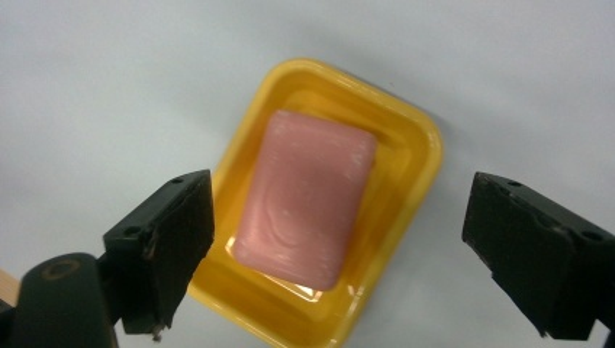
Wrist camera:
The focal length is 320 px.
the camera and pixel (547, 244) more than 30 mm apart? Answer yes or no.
Yes.
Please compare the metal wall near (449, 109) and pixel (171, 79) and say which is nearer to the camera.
Metal wall not visible.
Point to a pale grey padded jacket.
Not in the image.
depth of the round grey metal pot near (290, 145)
Not in view.
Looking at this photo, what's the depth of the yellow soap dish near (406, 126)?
151 mm.
